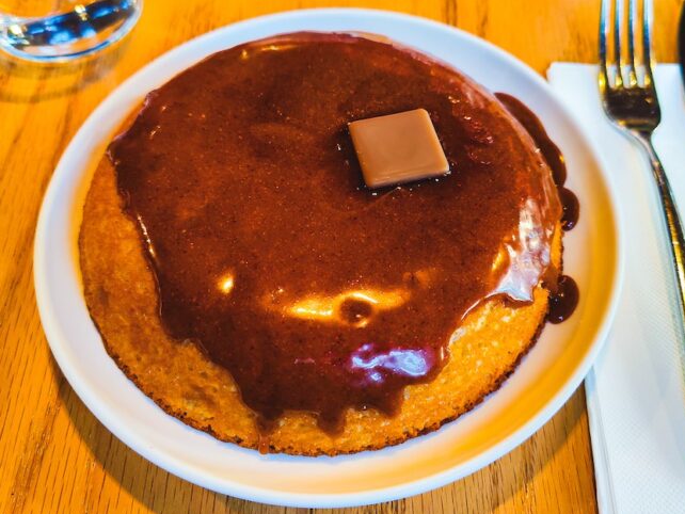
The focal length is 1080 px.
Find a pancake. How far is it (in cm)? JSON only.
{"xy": [327, 272], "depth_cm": 35.5}
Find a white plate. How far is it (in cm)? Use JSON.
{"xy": [355, 469], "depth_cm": 35.2}
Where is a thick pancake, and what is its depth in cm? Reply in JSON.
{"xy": [216, 387], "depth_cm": 35.6}
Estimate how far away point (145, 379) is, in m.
0.365
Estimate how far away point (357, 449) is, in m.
0.355
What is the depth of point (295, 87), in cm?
40.1
